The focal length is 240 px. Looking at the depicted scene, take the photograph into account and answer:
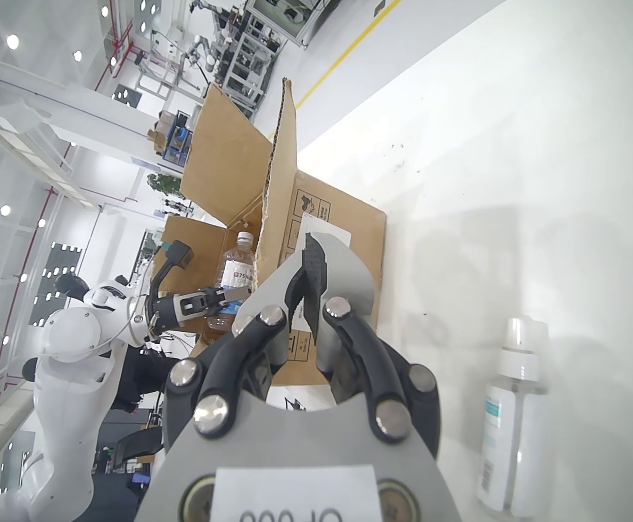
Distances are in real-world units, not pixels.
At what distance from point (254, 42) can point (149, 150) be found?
3.461 m

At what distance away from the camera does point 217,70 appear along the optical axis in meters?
4.260

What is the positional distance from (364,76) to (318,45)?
157.7 centimetres

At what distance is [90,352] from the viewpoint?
0.318 meters

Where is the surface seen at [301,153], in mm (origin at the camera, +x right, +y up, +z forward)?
(-47, 309, 677)

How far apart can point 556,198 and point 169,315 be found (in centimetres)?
48.9

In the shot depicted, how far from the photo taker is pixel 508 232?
0.222 metres

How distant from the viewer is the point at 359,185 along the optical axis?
429mm

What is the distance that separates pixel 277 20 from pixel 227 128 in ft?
12.356

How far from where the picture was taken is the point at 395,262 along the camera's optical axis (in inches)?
12.81

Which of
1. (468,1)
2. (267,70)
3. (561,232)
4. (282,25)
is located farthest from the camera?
(267,70)

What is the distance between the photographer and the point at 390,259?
1.093ft

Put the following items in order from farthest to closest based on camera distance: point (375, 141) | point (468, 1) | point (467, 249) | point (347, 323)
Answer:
point (468, 1) > point (375, 141) > point (467, 249) > point (347, 323)

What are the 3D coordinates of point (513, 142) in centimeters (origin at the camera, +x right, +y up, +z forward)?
(20.1, 12.1, 23.1)

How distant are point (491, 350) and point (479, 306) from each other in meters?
0.040

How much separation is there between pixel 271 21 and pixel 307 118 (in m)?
1.683

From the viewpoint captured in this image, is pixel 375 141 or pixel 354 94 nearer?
pixel 375 141

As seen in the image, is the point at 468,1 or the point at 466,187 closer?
the point at 466,187

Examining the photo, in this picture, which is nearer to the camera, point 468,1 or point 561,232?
point 561,232

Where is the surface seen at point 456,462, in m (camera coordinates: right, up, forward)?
(0.126, -0.183, 0.211)

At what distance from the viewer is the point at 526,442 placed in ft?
0.498

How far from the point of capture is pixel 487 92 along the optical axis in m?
0.262

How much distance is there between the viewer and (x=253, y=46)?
4.250 meters
